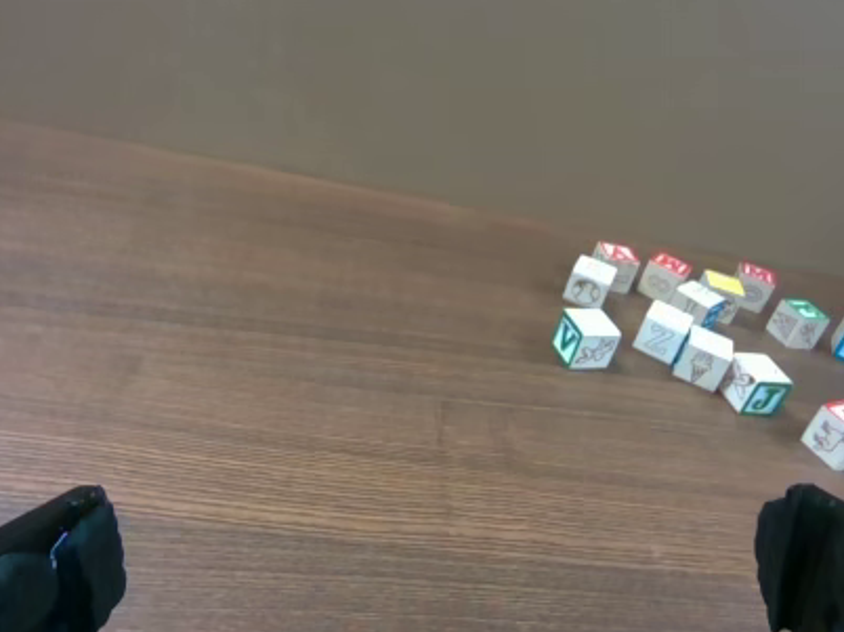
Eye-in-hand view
[INFO] the cube seen at (842, 435) L-R distance from jaws: Right 24.3 centimetres
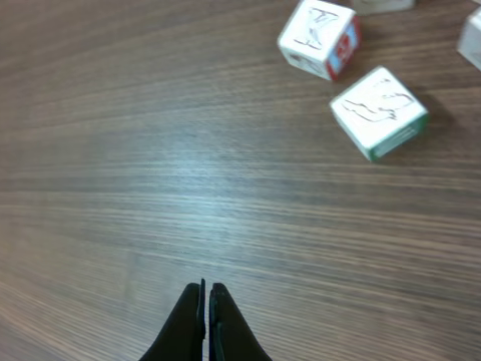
[INFO] the cube seen at (380, 111) L-R distance from jaws: Right 8.1 centimetres
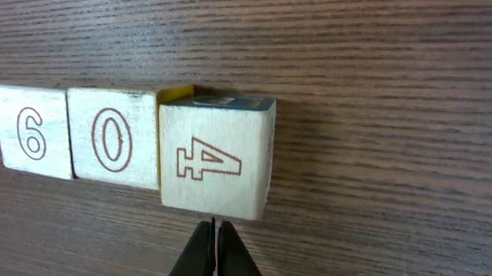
[INFO] the cube seen at (32, 117) L-R distance from jaws: Left 5.9 centimetres
